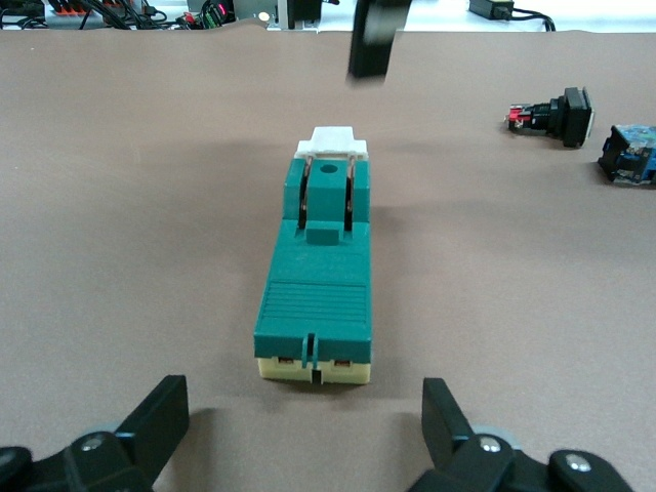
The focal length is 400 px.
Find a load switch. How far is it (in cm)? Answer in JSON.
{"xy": [316, 278], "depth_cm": 16.5}
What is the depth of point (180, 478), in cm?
13.4
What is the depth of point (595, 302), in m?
0.20
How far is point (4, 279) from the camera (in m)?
0.21
